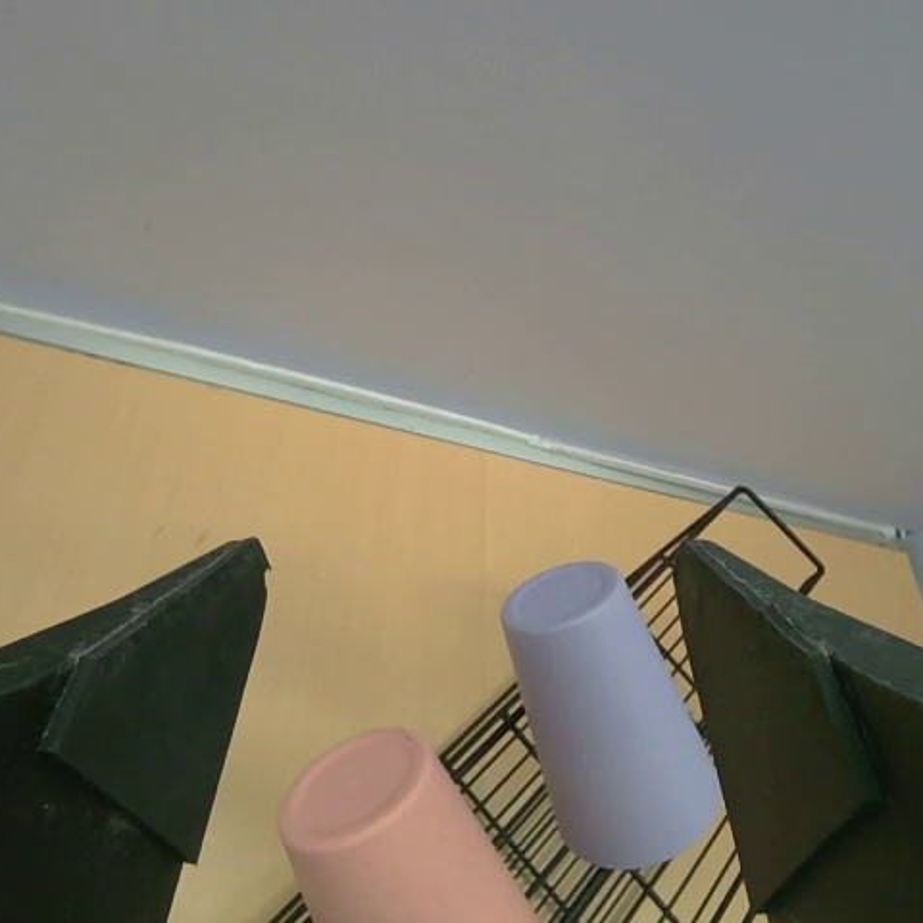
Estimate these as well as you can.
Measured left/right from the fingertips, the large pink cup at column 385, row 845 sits 3.3 cm to the left.
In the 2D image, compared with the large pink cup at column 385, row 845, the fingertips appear higher.
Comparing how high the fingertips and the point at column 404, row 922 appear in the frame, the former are higher.
